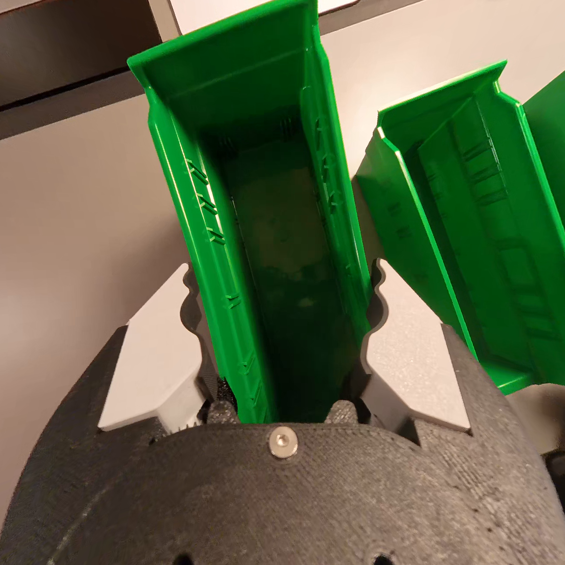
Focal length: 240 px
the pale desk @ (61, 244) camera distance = 27.8 cm
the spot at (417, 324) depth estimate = 8.5 cm
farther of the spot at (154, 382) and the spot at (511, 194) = the spot at (511, 194)
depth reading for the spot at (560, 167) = 26.1 cm
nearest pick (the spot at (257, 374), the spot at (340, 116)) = the spot at (257, 374)
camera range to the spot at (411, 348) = 7.6 cm
